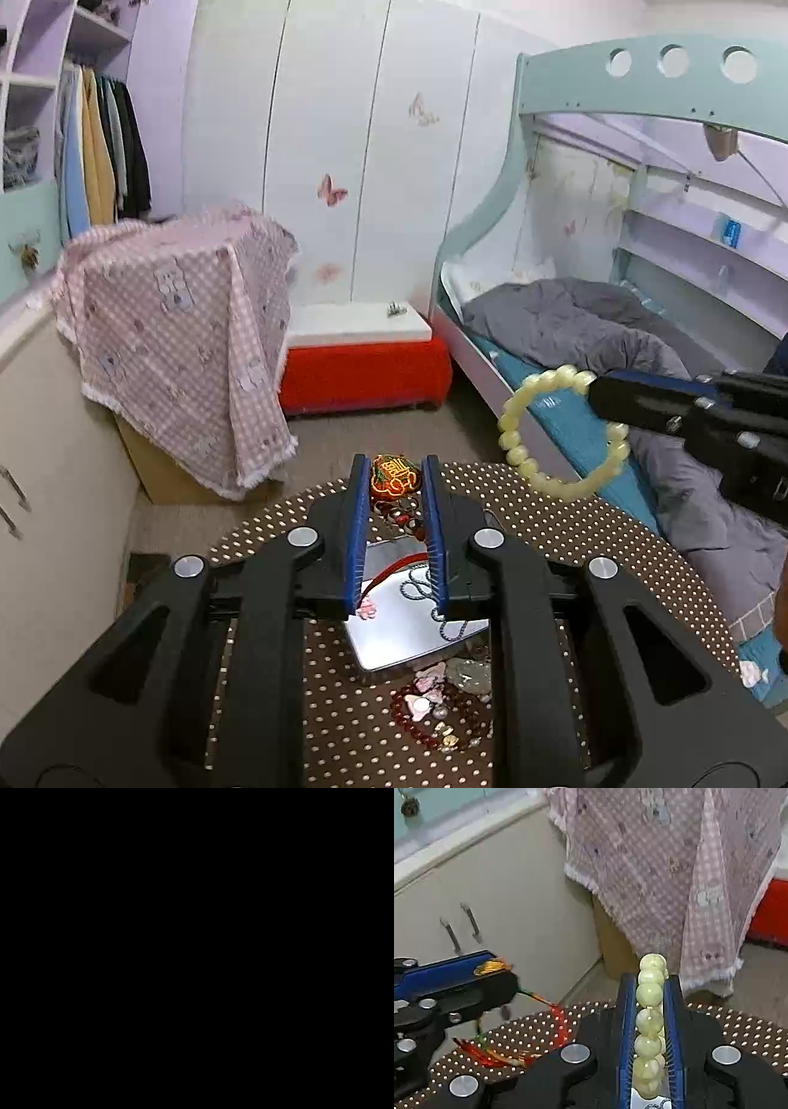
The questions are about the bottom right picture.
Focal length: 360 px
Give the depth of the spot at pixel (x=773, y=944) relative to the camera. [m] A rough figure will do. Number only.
1.38
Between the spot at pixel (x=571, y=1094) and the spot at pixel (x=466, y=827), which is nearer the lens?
spot at pixel (x=571, y=1094)
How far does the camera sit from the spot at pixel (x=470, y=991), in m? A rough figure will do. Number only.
0.16
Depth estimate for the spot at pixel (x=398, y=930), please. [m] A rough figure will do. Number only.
0.72
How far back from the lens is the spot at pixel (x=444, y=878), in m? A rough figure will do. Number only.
0.78
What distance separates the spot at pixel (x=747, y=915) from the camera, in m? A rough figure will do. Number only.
1.15
